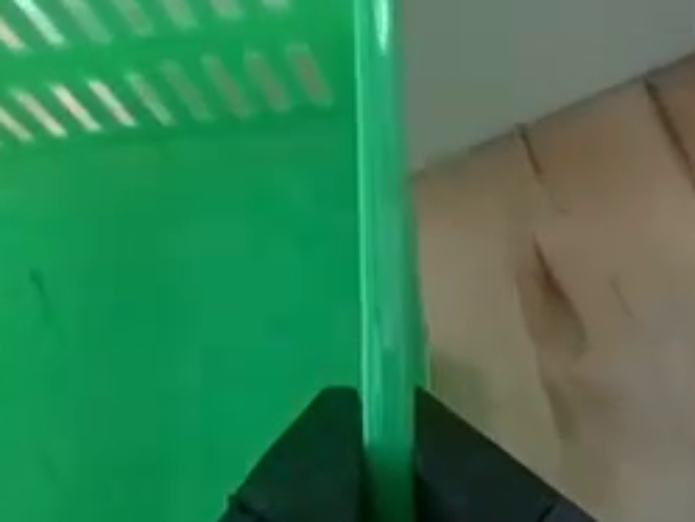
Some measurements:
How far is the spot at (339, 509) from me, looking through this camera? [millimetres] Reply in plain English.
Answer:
The spot at (339, 509) is at a depth of 73 mm.
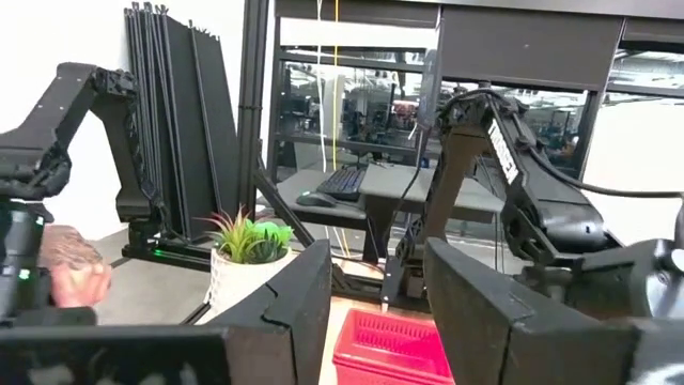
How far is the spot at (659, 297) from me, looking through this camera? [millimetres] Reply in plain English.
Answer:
The spot at (659, 297) is at a depth of 235 mm.
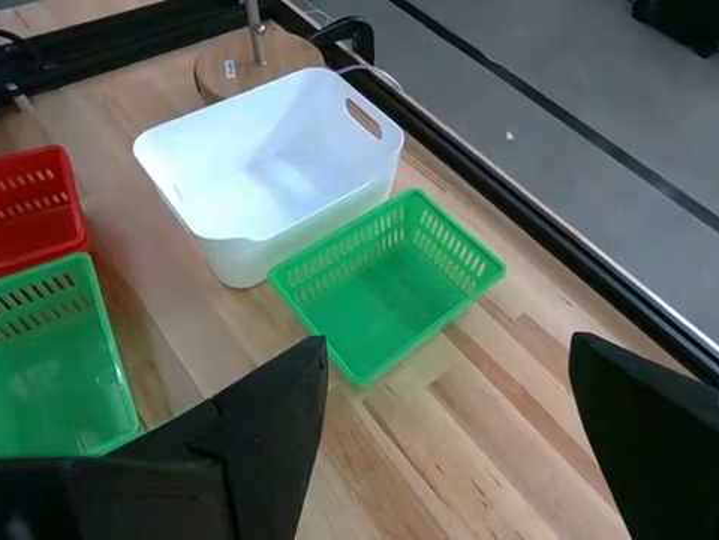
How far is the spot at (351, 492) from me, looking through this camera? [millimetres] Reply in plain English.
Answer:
The spot at (351, 492) is at a depth of 335 mm.
